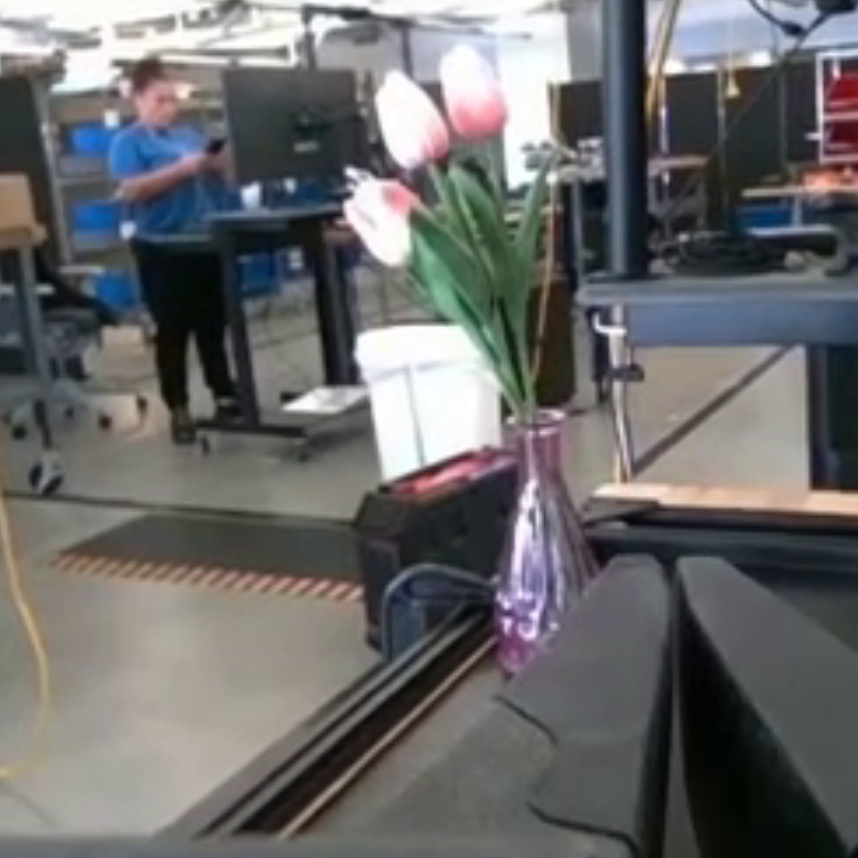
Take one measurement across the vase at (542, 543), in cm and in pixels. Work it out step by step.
True span ≈ 4.7 cm
Edge pixels: (506, 540), (590, 547)
Apparent span = sqrt((590 - 506)^2 + (547 - 540)^2) = 84 px
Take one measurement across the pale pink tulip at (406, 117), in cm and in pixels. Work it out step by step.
True span ≈ 5.0 cm
Edge pixels: (387, 79), (429, 163)
Apparent span = sqrt((429 - 387)^2 + (163 - 79)^2) = 94 px
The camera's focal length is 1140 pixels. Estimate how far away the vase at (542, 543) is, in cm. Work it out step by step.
Distance = focal length * true span / apparent span = 1140 * 4.7 / 84 = 63.8 cm
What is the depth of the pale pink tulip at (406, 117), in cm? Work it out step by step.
Distance = focal length * true span / apparent span = 1140 * 5.0 / 94 = 60.6 cm
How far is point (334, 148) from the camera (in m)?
4.327
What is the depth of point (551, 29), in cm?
539.9
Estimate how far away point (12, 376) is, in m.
4.222
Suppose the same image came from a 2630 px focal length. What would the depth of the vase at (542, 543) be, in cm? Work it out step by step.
Distance = focal length * true span / apparent span = 2630 * 4.7 / 84 = 147.2 cm
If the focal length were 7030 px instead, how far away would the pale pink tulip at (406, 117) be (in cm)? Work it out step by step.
Distance = focal length * true span / apparent span = 7030 * 5.0 / 94 = 373.9 cm
